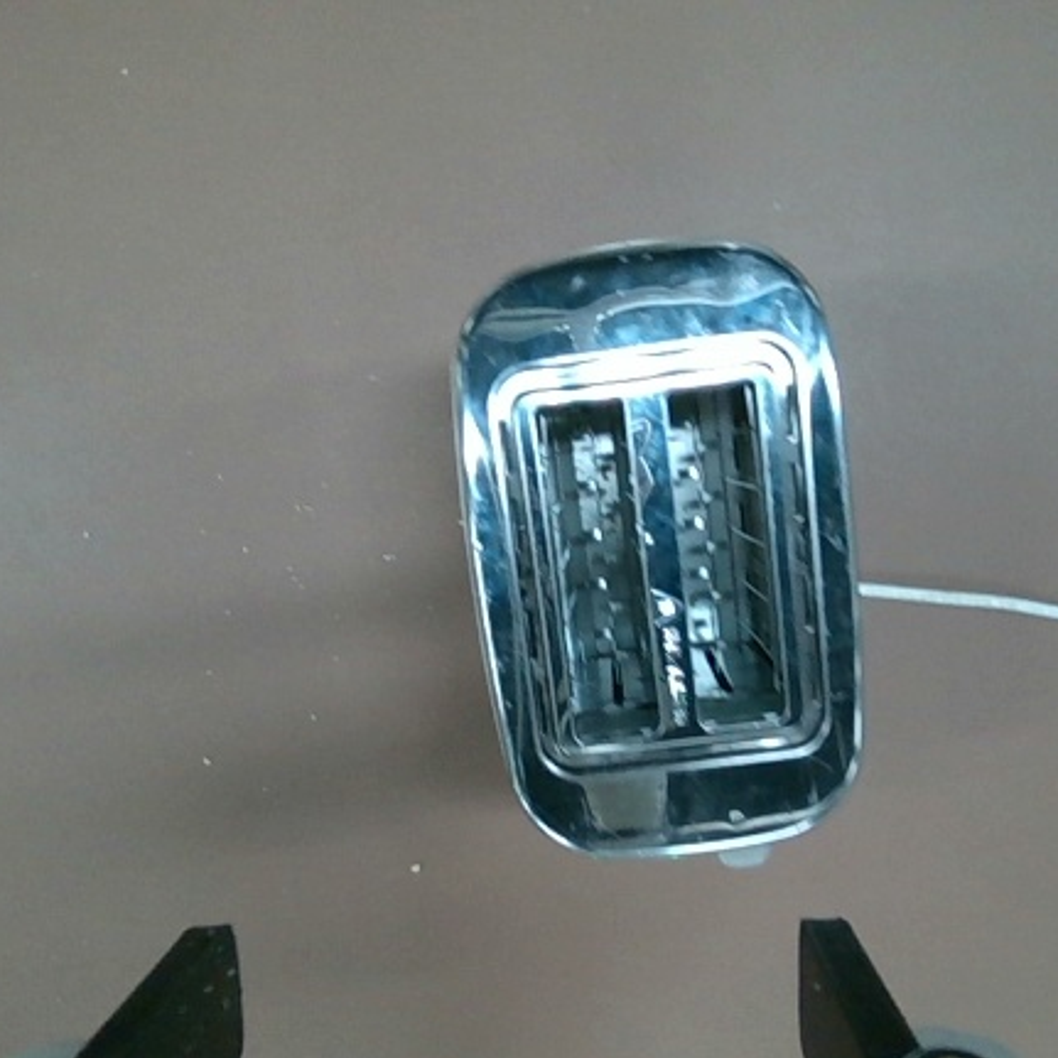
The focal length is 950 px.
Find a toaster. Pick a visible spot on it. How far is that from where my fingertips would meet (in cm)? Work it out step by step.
Where the fingertips would meet: at (520, 938), depth ≈ 16.4 cm
Toaster: at (656, 649), depth ≈ 38.8 cm
Ahead = object depth - fingertip depth = 38.8 - 16.4 = 22.4 cm
Right of the fingertips ≈ 4.1 cm
Down from the fingertips ≈ -3.7 cm
Distance = √(ahead² + right² + down²) = √(22.4² + 4.1² + (-3.7)²) = 23.1 cm
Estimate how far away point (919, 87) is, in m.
0.518
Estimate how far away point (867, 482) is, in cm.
55.1
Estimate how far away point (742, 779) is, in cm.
39.2
